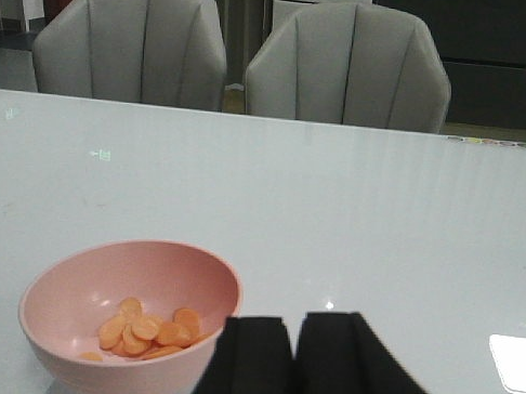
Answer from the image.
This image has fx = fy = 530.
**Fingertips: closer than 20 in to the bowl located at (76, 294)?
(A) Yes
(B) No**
A

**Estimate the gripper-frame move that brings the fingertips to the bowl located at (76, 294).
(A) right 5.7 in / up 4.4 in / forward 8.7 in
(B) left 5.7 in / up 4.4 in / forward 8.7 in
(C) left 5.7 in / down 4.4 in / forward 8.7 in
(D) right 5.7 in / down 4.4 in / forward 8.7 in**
C

